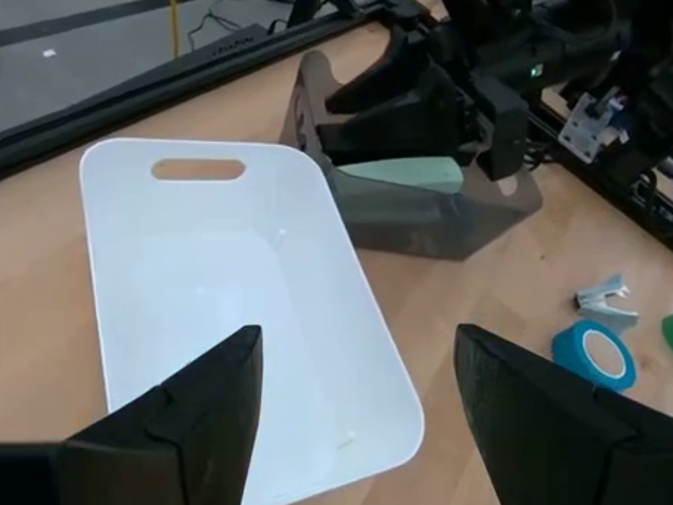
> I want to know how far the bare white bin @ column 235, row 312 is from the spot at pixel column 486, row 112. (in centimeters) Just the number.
20
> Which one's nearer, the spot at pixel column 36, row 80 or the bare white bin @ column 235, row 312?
bare white bin @ column 235, row 312
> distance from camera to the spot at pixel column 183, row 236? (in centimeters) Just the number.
33
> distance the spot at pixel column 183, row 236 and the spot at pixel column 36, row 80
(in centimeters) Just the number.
159
